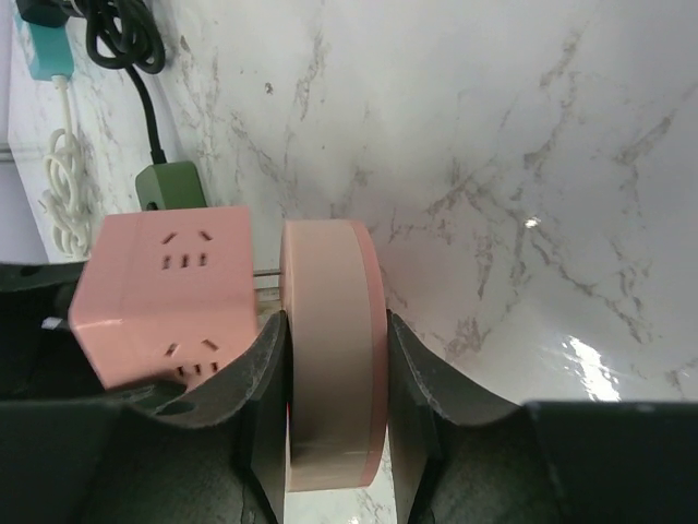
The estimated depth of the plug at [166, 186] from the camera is 29 centimeters.
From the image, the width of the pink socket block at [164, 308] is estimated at 6 centimeters.
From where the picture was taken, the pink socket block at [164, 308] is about 14 centimeters away.
